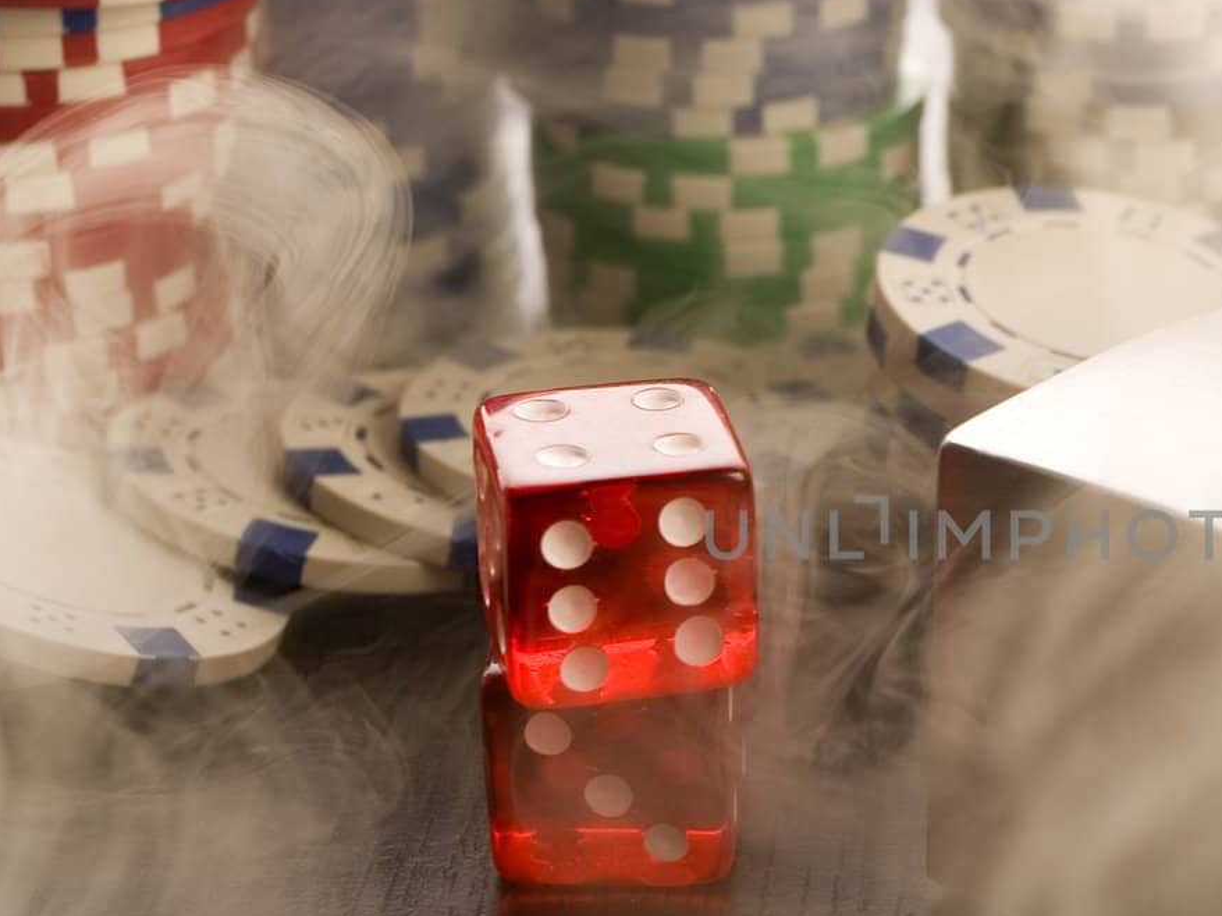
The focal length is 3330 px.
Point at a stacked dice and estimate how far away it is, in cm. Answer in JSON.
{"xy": [615, 632], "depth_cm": 26.0}
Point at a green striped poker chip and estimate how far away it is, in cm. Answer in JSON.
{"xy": [738, 149], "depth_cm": 34.0}
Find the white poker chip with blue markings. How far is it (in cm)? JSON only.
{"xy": [1045, 287], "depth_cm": 31.6}
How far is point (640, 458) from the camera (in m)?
0.258
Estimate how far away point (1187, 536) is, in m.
0.244
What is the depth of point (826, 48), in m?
0.341
